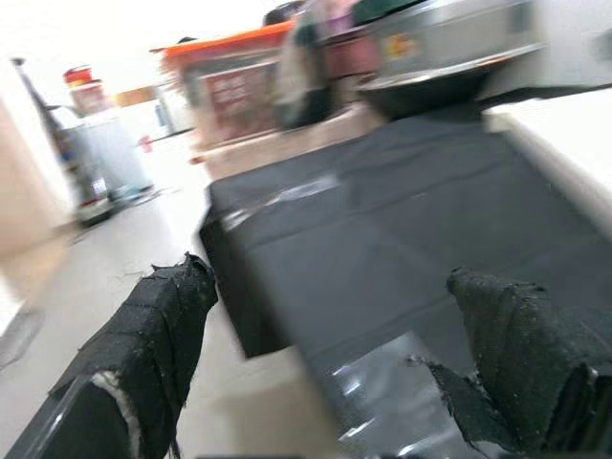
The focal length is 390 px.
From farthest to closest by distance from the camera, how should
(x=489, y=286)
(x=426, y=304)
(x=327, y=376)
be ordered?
(x=426, y=304), (x=327, y=376), (x=489, y=286)

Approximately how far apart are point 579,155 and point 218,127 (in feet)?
2.82

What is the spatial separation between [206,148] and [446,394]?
1090 mm

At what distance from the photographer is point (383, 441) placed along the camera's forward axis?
0.21 m

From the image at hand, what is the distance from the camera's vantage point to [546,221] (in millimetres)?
378

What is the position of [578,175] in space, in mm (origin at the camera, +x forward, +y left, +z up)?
(426, -292, 58)

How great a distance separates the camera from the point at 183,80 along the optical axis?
1025mm

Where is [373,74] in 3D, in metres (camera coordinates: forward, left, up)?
(1.036, -0.166, 0.411)

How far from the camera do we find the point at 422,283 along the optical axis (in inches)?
13.05

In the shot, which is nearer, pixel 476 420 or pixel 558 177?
pixel 476 420

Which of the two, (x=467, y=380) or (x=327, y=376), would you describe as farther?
(x=327, y=376)

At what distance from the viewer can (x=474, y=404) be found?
0.280ft

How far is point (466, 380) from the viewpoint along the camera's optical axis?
0.10 m

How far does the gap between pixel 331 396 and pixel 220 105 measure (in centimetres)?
95.0

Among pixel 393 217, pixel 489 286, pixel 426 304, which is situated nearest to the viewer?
pixel 489 286

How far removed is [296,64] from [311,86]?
72mm

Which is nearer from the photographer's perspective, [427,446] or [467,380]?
[467,380]

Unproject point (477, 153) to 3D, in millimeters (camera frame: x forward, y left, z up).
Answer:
(579, -248, 112)

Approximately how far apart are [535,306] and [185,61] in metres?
1.09

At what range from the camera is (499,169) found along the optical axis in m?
0.51

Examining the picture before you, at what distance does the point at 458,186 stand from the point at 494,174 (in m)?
0.06

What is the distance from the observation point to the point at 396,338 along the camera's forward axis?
0.28m

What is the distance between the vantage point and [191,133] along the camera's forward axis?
1113 mm
